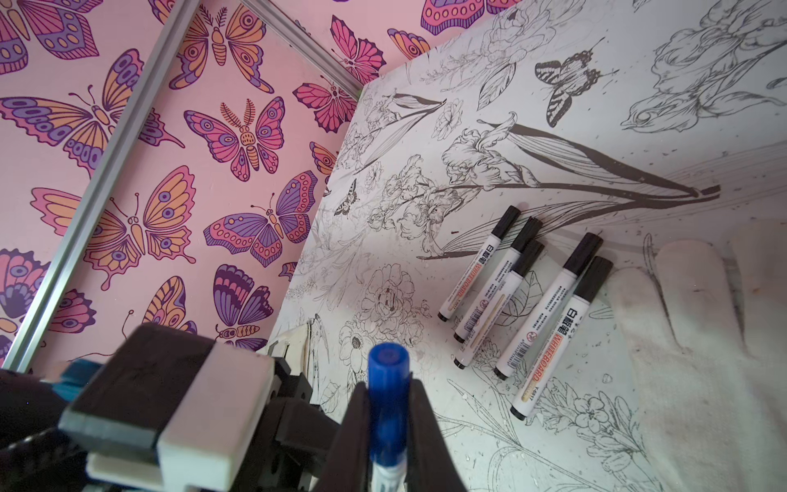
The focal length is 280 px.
measured depth of the white knit glove at pixel (x=709, y=367) - 7 inches
which nearer the blue pen cap at pixel (x=389, y=357) vs the black pen cap at pixel (x=599, y=269) - The blue pen cap
dist the blue pen cap at pixel (x=389, y=357) to the white knit glove at pixel (x=709, y=367) - 8 inches
